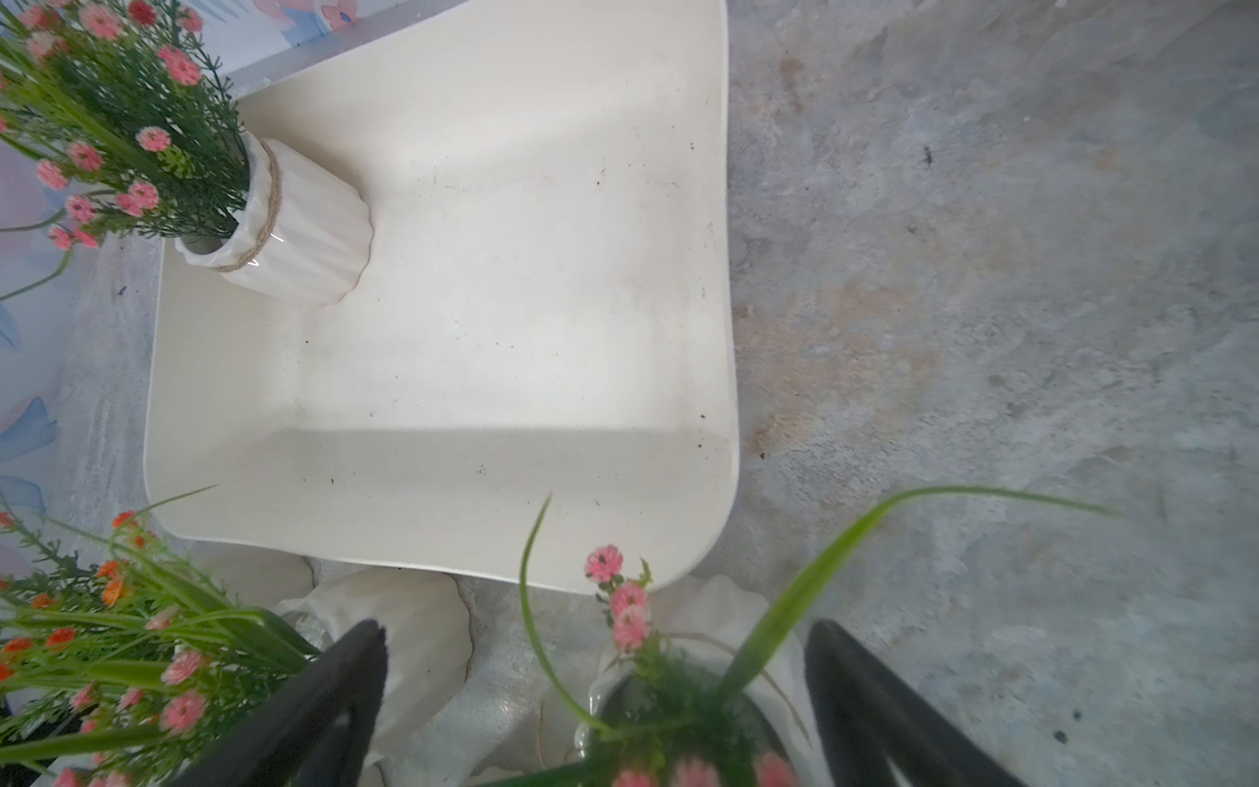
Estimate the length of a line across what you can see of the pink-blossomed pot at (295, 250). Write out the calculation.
True size ≈ 8.5 cm
Opposite edges: (250, 288), (324, 168)
Size in pixels = sqrt((324 - 250)^2 + (288 - 168)^2) = 141 px
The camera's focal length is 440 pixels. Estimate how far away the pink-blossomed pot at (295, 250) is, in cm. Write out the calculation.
Distance = focal length * true size / size in pixels = 440 * 8.5 / 141 = 26.5 cm
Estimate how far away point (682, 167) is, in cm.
24.5
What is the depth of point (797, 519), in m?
0.21
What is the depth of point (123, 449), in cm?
40.5
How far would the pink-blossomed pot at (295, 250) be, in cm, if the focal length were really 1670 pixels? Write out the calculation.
Distance = focal length * true size / size in pixels = 1670 * 8.5 / 141 = 100.7 cm
